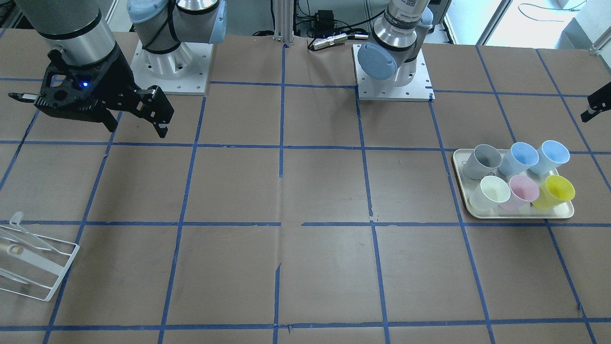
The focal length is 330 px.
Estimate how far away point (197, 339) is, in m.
0.713
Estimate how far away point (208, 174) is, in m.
0.910
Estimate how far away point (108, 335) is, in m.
0.710
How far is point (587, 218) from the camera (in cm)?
90.2
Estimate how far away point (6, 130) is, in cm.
94.8
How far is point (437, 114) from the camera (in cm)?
105.2
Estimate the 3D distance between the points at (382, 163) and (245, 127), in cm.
41.9
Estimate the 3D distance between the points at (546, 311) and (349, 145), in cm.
62.7
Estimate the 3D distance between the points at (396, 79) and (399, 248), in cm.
55.5
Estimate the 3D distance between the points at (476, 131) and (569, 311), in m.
0.529
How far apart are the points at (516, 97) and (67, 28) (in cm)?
122.1
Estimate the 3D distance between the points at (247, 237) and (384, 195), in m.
0.382
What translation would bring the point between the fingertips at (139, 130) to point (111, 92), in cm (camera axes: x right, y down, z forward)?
2.2, -3.8, -12.1
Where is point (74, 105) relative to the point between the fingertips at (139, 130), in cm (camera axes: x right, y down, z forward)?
1.0, -0.8, -18.0
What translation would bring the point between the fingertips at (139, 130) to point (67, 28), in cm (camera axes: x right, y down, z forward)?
2.1, -9.0, -20.8
